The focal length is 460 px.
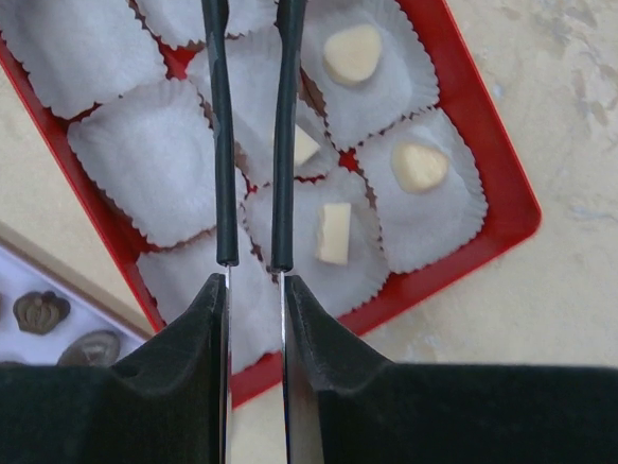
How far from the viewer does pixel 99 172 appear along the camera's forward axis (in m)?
0.24

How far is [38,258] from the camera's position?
25.0 centimetres

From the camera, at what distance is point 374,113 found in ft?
0.89

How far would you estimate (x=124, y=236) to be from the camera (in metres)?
0.24

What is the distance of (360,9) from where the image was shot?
26.3 cm

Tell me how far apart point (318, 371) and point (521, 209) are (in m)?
0.22

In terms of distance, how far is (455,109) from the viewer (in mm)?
268

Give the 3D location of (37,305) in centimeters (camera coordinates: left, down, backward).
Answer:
(14.8, 4.0, -23.7)

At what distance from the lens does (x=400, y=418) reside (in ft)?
0.11

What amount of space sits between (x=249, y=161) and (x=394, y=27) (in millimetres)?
111

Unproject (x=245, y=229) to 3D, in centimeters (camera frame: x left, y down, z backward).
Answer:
(3.7, -0.1, -26.6)

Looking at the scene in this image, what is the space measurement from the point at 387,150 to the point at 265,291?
0.361ft

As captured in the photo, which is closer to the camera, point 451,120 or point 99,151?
point 99,151

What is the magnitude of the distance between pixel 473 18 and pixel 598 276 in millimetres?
191

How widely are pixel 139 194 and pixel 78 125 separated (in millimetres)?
50

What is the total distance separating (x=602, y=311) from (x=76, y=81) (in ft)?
1.20

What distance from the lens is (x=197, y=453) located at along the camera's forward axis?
0.06 metres

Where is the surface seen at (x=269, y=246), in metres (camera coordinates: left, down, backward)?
(0.023, 0.008, -0.259)

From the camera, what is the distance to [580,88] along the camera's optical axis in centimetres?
32.0

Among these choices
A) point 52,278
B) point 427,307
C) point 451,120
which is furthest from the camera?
point 427,307

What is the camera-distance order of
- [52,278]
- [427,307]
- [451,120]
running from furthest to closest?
1. [427,307]
2. [451,120]
3. [52,278]

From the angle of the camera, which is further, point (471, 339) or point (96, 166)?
point (471, 339)

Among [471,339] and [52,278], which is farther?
[471,339]
